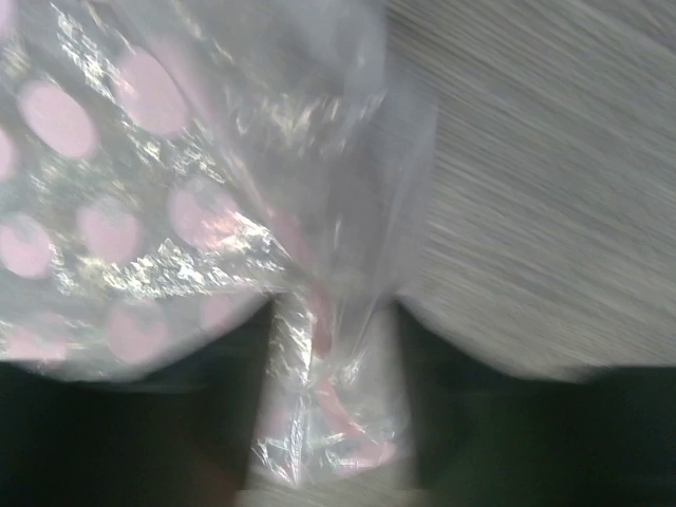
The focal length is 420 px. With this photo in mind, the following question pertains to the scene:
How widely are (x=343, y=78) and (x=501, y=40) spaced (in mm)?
61

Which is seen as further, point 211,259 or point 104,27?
point 211,259

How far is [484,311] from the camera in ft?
0.672

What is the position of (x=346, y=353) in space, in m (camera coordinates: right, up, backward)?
(0.004, -0.053, -0.218)

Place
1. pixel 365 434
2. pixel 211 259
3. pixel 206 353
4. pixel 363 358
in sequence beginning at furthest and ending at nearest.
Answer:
pixel 365 434
pixel 363 358
pixel 211 259
pixel 206 353

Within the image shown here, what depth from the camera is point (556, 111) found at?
0.165 metres

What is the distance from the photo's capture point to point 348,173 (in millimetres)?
178

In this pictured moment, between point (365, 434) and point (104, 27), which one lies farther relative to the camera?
point (365, 434)

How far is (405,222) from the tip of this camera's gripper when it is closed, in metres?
0.058

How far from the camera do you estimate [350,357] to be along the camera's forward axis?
22.0cm

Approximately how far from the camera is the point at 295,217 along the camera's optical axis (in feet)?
0.614

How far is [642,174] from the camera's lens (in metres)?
0.174

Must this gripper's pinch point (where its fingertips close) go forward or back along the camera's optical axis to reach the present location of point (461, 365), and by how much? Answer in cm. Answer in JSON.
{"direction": "back", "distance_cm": 6.8}

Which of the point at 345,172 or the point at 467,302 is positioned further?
the point at 467,302

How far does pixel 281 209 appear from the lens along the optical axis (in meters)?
0.186

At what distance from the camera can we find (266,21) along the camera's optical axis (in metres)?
0.155

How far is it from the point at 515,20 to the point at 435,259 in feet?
0.331

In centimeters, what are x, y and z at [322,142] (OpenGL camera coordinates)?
(-0.7, 4.6, -17.3)

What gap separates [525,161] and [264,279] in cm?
12.9

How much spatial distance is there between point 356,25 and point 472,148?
67mm

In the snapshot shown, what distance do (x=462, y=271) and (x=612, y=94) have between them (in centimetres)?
9.4

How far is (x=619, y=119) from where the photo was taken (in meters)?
0.165

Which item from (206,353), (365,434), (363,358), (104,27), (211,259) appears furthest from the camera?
(365,434)

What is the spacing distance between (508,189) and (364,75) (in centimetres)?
7.8

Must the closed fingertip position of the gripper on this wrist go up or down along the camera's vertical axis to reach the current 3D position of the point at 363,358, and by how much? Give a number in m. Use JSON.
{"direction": "down", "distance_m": 0.038}

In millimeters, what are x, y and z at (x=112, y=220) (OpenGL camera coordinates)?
(-106, 15, -192)

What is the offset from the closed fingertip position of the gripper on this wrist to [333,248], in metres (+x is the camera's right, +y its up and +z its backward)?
(0.000, 0.020, -0.043)
